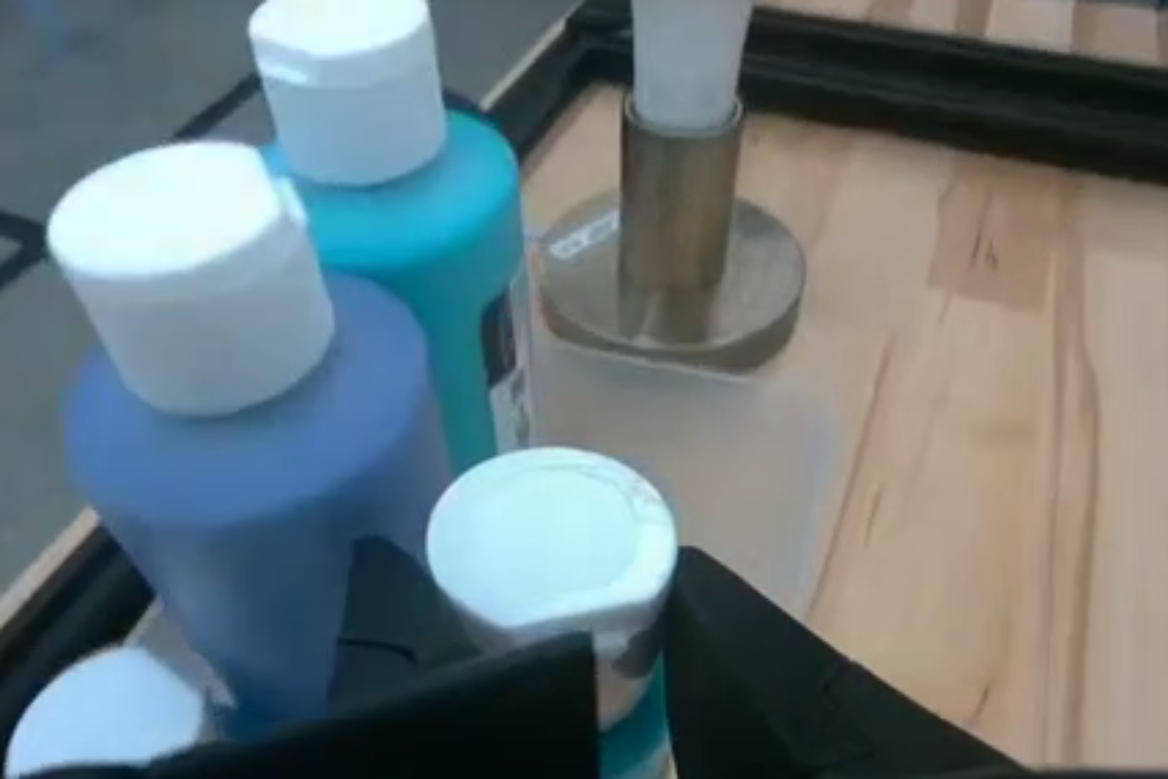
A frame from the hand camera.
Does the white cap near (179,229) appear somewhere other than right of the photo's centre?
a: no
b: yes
b
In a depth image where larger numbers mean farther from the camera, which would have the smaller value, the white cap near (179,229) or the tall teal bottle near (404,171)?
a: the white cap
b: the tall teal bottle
a
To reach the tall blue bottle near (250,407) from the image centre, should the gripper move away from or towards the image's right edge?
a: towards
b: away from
b
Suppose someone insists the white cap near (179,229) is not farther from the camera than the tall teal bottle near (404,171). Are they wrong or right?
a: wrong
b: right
b
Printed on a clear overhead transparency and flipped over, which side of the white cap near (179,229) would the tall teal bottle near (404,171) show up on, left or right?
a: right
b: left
b
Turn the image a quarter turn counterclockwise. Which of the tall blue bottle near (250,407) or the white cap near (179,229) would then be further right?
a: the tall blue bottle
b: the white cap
a
